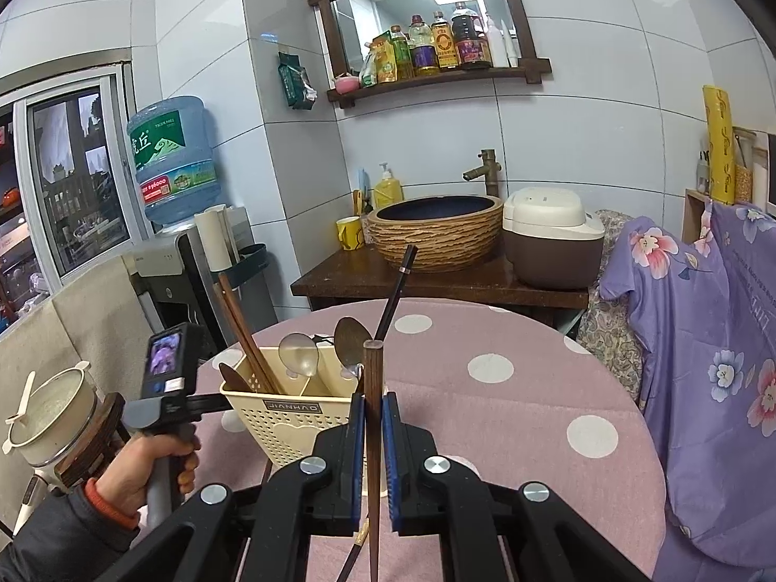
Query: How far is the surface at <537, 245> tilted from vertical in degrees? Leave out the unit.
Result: 8
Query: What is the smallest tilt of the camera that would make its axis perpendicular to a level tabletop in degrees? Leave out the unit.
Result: 66
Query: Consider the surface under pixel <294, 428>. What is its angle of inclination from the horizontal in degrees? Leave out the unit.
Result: 89
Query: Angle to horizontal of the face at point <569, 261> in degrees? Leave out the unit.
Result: 79
